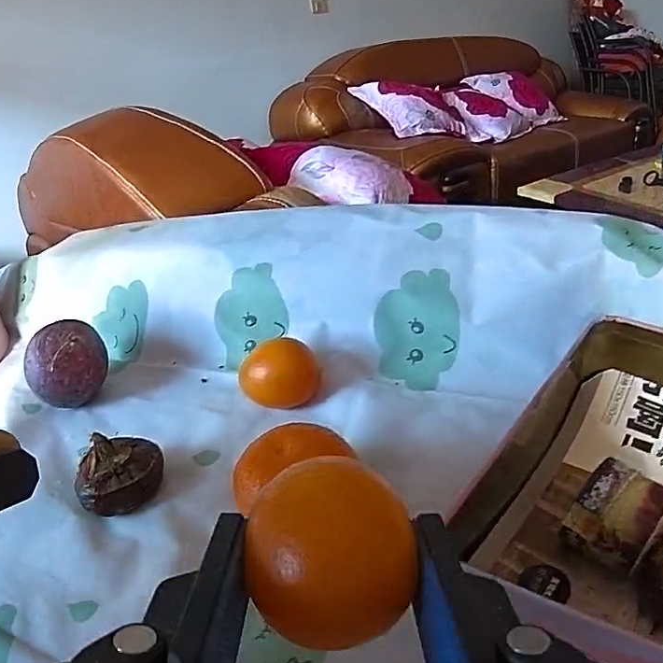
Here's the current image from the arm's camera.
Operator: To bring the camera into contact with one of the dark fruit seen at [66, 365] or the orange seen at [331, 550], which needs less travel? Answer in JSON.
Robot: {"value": "the orange"}
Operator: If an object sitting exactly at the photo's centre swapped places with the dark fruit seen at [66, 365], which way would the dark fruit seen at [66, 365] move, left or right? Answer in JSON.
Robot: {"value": "right"}
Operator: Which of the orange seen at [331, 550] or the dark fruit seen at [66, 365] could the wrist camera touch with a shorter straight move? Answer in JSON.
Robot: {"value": "the orange"}
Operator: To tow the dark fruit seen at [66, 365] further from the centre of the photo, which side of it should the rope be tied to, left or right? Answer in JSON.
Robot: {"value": "left"}
